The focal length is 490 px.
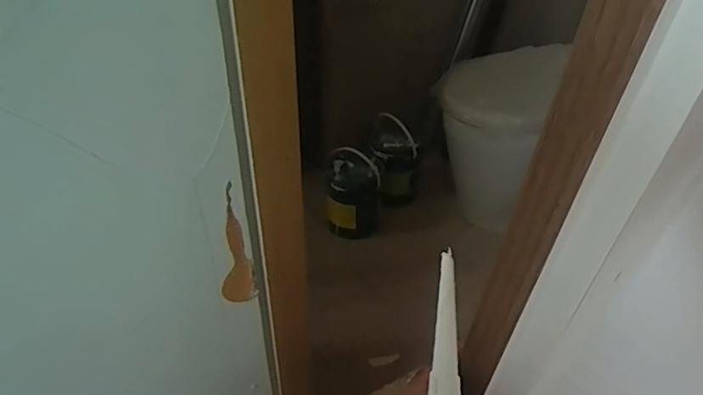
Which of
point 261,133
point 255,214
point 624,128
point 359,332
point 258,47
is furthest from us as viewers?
point 359,332

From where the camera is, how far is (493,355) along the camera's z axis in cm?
29.3

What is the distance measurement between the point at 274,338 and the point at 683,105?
0.484m

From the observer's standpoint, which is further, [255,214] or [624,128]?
[255,214]

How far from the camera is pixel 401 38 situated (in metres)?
1.427

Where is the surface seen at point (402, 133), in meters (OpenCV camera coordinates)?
(0.156, -0.198, 1.528)

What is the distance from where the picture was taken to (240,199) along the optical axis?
43.1 centimetres

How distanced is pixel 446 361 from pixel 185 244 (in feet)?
0.834

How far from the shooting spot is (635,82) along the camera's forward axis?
7.48 inches

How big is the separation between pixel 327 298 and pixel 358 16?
76.1 cm

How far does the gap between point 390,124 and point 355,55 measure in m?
0.245

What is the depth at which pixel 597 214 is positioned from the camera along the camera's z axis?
0.742 ft

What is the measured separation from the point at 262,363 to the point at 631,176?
1.537 feet

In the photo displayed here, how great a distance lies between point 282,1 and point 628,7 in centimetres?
24.9

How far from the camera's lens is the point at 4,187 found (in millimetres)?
290

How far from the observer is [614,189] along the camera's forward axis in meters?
0.216

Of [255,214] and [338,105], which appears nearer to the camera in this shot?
[255,214]

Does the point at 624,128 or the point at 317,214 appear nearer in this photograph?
the point at 624,128

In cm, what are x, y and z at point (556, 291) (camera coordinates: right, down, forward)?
(10.9, 5.0, 26.3)

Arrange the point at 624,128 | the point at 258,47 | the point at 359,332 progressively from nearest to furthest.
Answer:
the point at 624,128
the point at 258,47
the point at 359,332

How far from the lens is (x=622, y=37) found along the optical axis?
0.169m

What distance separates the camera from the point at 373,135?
153.7 centimetres

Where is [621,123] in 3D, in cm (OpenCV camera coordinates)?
(11.0, -3.0, 20.2)
